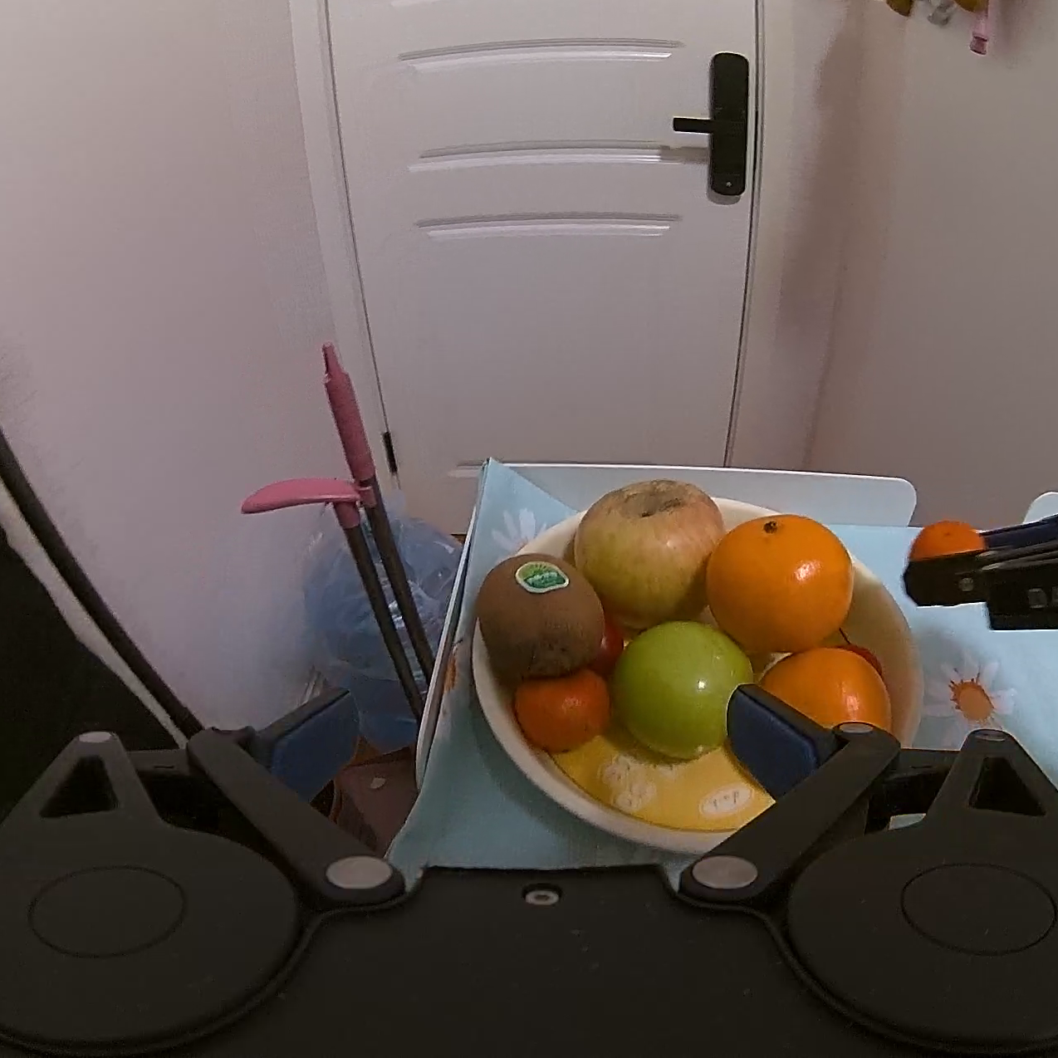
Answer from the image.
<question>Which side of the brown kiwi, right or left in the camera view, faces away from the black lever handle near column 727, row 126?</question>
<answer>left</answer>
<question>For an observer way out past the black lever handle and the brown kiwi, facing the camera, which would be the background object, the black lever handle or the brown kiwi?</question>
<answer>the brown kiwi</answer>
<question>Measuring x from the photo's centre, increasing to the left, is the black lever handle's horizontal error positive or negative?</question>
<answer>negative</answer>
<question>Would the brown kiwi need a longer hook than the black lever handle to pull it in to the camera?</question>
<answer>no</answer>
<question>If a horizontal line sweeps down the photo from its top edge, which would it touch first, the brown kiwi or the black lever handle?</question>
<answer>the black lever handle</answer>
